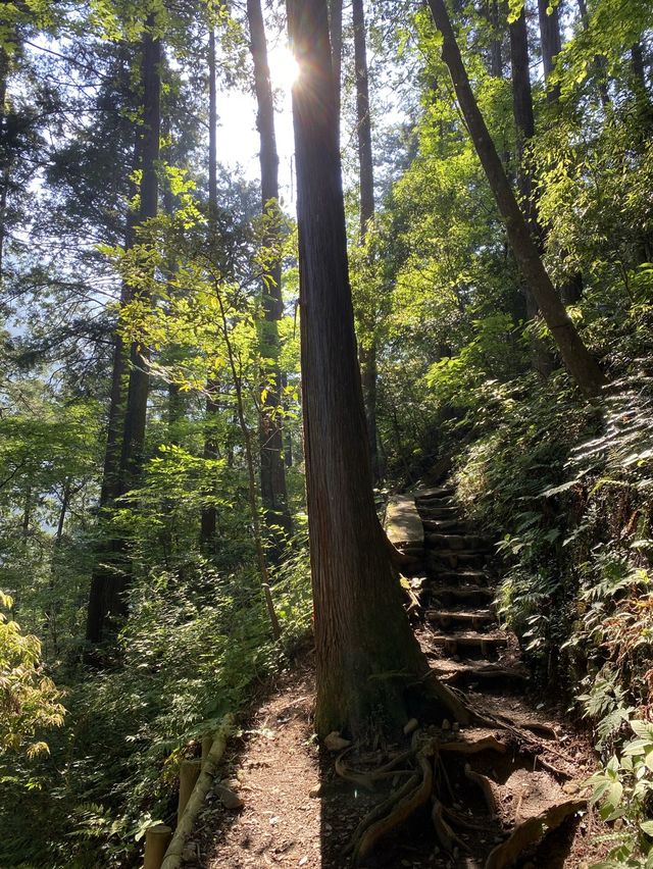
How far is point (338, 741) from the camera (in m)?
3.354
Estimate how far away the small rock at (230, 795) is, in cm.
315.8
